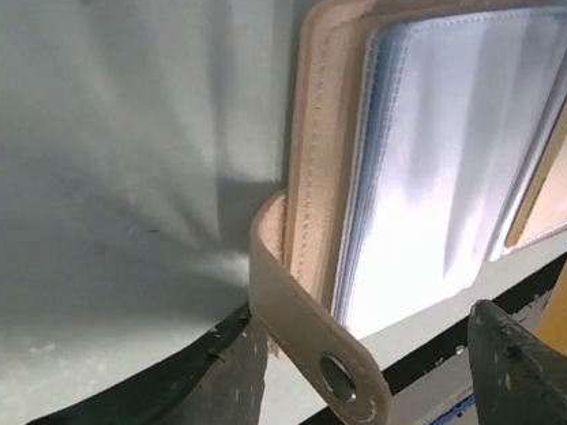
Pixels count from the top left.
- What's the as-the-crow-flies distance from the spot at pixel (x=290, y=37) to the tan snap strap at (x=314, y=343)?
[A] 9 centimetres [B] 6 centimetres [C] 13 centimetres
- B
- I'd like the distance from the camera to the tan snap strap at (x=314, y=343).
[A] 3 centimetres [B] 6 centimetres [C] 12 centimetres [D] 1 centimetre
- C
- From where the camera is, is the spot at pixel (x=311, y=412) the more distant one compared to the spot at pixel (x=290, y=37)?
[A] Yes [B] No
- A
- Could you estimate how far the spot at pixel (x=85, y=196) is from the camera?
[A] 22 centimetres [B] 11 centimetres [C] 97 centimetres [D] 46 centimetres
- B
- Which one is more distant from the lens: the spot at pixel (x=398, y=218) or the spot at pixel (x=434, y=300)?
[A] the spot at pixel (x=398, y=218) [B] the spot at pixel (x=434, y=300)
- B
